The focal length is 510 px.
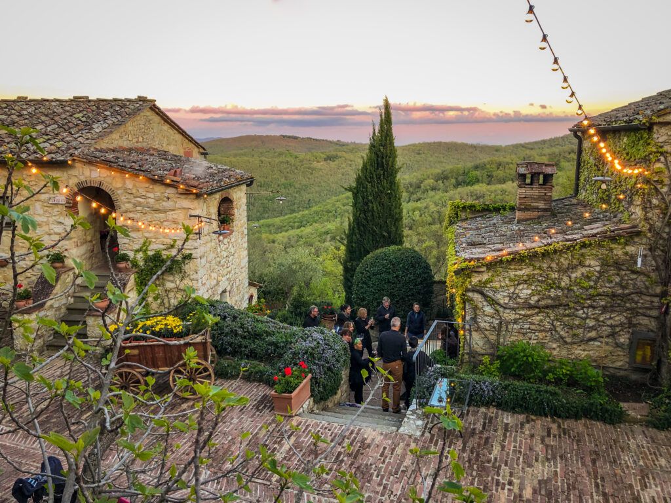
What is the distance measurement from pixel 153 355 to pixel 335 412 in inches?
138

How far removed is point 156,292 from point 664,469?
9.97 meters

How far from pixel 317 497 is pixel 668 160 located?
7779 mm

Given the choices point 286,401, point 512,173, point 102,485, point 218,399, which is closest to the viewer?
point 218,399

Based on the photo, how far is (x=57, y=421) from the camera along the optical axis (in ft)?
26.9

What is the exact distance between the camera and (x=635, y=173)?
9156 millimetres

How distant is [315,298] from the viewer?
59.3 feet

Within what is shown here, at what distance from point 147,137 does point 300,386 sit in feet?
29.7

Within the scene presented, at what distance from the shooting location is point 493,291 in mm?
9391

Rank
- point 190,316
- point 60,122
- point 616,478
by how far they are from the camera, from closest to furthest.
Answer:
point 616,478 < point 190,316 < point 60,122

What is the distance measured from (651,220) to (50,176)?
9.02 m

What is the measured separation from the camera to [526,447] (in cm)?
745

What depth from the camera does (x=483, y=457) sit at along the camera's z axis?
23.7 ft

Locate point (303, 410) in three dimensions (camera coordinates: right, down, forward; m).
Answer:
(-0.56, 2.74, 8.84)

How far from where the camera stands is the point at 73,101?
45.9ft

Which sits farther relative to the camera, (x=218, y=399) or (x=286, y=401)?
(x=286, y=401)

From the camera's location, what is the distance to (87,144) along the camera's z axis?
38.3ft

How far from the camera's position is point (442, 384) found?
8.86m

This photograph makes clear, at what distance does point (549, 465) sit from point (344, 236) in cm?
2606

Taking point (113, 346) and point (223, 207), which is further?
point (223, 207)

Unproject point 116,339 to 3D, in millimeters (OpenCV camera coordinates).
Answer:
(-1446, 582, 3391)

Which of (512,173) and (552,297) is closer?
(552,297)

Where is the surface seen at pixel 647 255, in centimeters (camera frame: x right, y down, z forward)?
(538, 6, 886)
